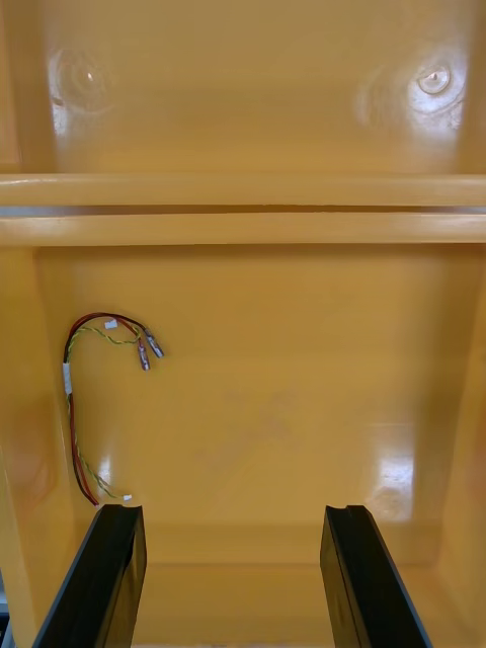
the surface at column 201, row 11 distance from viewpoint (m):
0.23
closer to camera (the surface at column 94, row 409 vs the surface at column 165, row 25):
surface at column 165, row 25
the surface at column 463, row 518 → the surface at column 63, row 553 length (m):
0.31
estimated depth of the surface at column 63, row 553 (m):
0.31
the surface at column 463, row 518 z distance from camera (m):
0.30
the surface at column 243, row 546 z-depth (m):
0.33
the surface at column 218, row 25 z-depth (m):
0.23
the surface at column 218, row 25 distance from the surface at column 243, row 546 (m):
0.37
